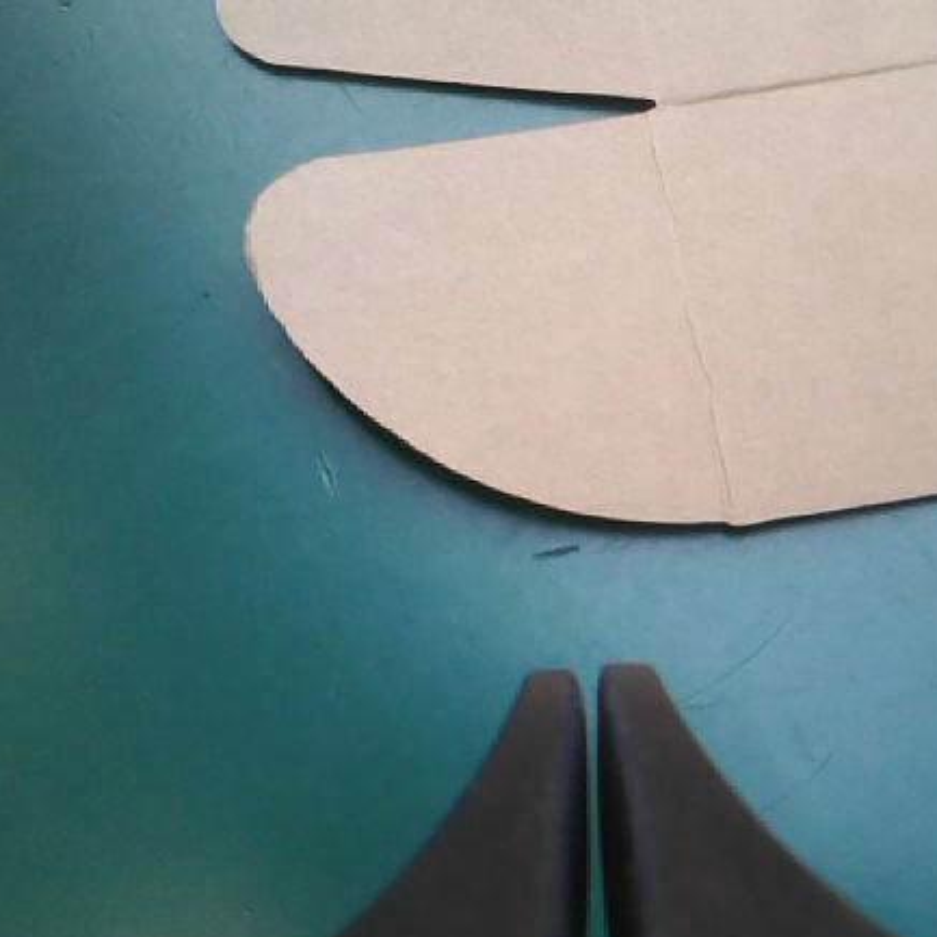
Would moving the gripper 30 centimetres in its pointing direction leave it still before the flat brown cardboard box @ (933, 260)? no
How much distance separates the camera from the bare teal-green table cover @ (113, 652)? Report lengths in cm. 21.9 centimetres
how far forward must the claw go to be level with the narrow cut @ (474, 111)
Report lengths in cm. 16.4 centimetres
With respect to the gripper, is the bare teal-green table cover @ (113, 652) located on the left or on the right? left
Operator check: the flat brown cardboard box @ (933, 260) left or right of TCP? right
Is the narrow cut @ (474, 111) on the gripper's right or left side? left
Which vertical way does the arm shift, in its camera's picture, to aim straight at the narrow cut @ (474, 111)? up
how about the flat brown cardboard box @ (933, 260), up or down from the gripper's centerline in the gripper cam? up
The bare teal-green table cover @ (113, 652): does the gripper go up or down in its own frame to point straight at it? down
